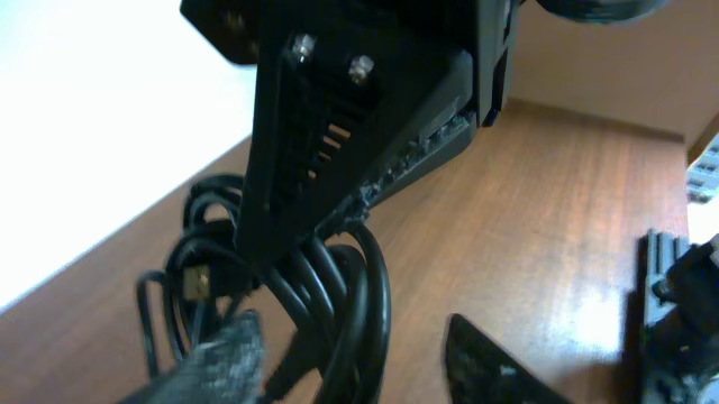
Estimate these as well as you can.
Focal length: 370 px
depth at the surface at (81, 217): 553mm
the surface at (431, 175) distance from viewpoint: 680mm
dist the surface at (431, 175) to the surface at (81, 217): 579mm
